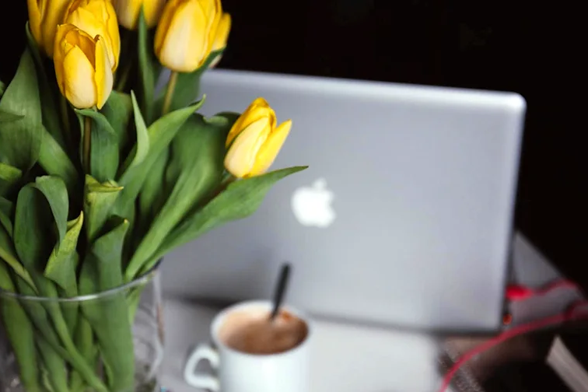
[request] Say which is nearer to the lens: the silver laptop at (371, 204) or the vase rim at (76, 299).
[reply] The vase rim.
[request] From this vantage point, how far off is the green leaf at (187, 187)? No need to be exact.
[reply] 76 cm.
